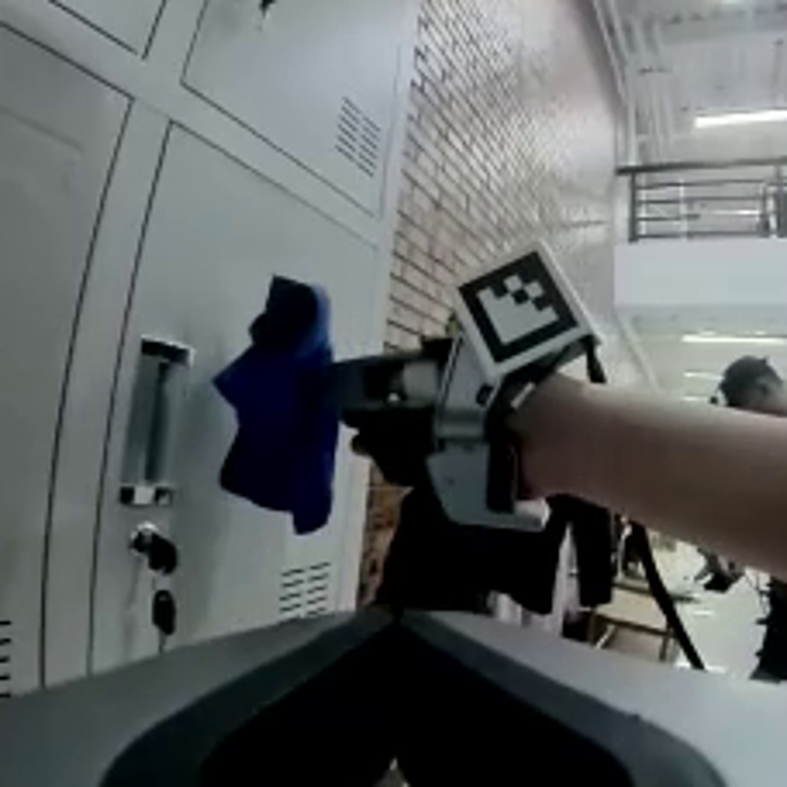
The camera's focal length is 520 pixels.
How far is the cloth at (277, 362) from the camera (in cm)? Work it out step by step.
Actual size ~ 15.3 cm
Edges: (277, 277), (277, 512)
Size in pixels = 512 - 277 = 235 px
Distance from the camera = focal length * actual size / size in pixels = 520 * 15.3 / 235 = 33.9 cm
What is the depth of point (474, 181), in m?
1.95
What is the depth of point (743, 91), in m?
4.15
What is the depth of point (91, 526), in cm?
28.0
